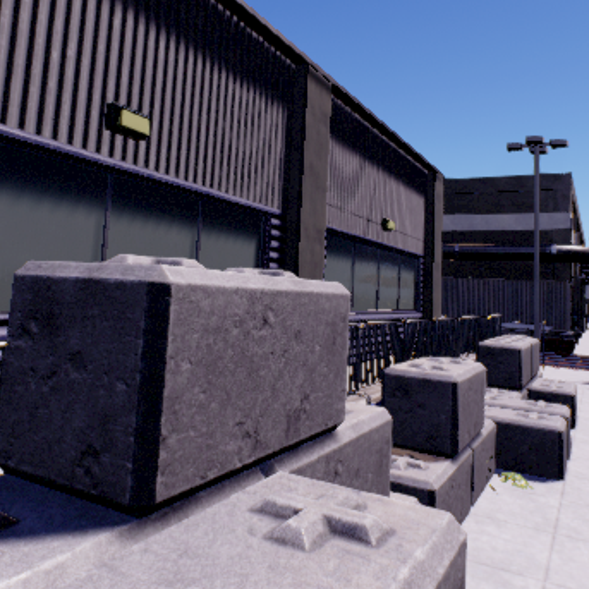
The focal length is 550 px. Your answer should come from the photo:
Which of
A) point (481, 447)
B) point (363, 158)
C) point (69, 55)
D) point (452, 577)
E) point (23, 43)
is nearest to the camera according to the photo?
point (452, 577)

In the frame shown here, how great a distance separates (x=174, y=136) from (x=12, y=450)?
4360 mm

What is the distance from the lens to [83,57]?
194 inches

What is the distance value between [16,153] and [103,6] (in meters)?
1.79

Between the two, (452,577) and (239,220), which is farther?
(239,220)

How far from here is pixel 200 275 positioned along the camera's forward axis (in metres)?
2.46

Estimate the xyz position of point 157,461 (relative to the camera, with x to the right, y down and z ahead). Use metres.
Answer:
(-0.54, 0.63, 2.25)

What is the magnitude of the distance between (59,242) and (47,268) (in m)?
2.72

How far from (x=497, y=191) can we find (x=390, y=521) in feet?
118

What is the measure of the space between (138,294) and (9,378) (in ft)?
2.86

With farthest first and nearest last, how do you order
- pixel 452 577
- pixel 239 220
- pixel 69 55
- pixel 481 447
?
pixel 481 447, pixel 239 220, pixel 69 55, pixel 452 577

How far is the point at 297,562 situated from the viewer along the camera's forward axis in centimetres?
203

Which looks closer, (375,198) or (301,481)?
(301,481)

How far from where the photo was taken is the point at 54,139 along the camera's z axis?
4.74m

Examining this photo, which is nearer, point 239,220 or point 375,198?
point 239,220

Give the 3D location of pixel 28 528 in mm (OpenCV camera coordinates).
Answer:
(-988, 842, 2148)

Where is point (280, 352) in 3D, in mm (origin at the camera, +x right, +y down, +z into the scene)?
(-79, 293, 3059)

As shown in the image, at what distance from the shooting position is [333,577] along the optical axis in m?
1.94

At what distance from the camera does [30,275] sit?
2.57 meters

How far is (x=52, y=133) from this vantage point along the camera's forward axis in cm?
472

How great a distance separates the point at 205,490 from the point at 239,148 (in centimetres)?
547

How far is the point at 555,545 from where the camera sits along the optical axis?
691cm

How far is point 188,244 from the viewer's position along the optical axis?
6669 millimetres
